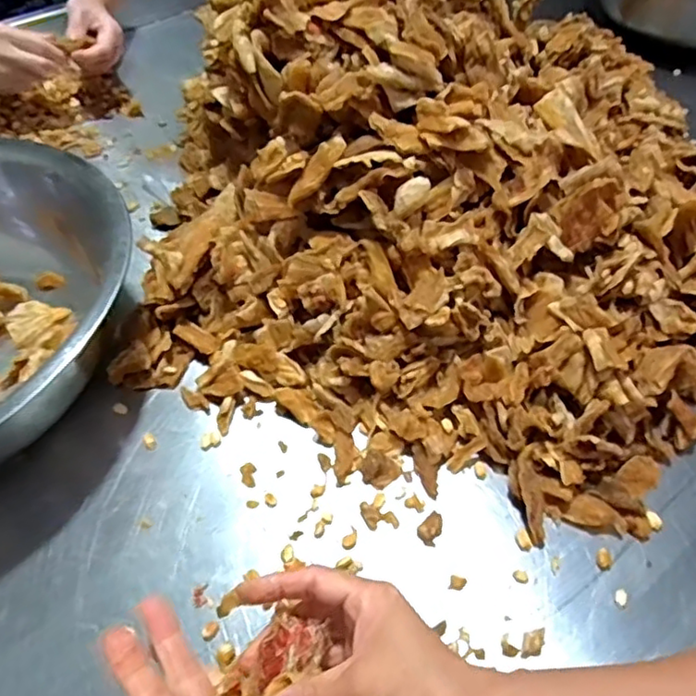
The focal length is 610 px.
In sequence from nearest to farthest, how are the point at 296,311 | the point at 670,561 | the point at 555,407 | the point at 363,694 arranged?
1. the point at 363,694
2. the point at 670,561
3. the point at 555,407
4. the point at 296,311

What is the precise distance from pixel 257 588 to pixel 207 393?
7.95 inches

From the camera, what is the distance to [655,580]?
1.222ft

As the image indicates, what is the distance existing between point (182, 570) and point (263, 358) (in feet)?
0.527

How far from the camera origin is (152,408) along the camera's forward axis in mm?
483

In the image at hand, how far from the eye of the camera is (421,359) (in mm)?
454

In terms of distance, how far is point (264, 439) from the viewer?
1.512 ft

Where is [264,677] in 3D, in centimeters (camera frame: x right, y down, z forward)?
(-3.9, 15.6, 29.3)

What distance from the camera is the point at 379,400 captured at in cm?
46.3

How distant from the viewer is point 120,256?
45.0cm

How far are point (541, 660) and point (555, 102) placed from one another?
425 millimetres

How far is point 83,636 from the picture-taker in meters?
0.385

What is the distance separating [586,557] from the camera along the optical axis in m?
0.388

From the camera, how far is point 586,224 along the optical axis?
45.4 centimetres

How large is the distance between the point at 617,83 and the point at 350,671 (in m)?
0.562

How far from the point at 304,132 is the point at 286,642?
36.3 centimetres

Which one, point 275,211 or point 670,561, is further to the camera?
point 275,211

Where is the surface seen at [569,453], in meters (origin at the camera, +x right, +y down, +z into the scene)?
(0.152, 0.072, 0.409)

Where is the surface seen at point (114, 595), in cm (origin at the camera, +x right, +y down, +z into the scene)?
(-14.7, 15.6, 40.0)

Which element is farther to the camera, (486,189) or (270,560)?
(486,189)

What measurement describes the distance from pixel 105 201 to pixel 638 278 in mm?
404

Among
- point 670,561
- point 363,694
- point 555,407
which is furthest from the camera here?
point 555,407

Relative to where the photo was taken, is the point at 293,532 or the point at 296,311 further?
the point at 296,311
